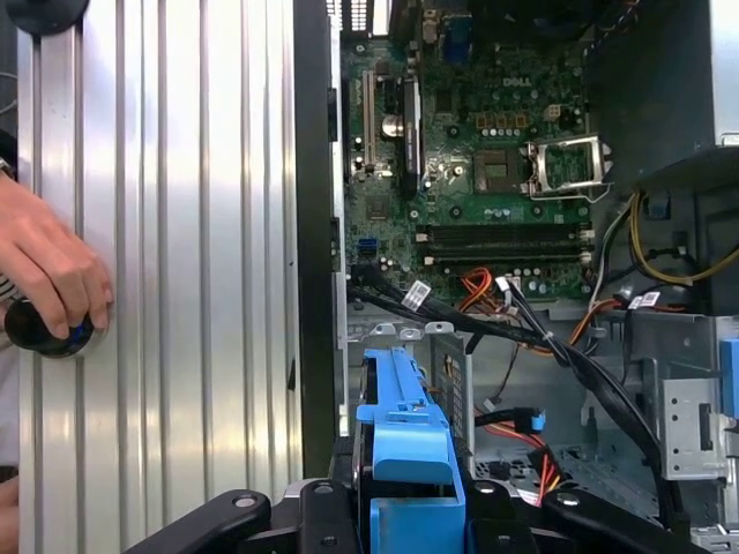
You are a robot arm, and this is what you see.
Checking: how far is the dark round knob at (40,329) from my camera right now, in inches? approx. 14.9 in
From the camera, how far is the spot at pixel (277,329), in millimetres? approx. 438 mm
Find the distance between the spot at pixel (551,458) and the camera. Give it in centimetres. approx. 29.5 cm
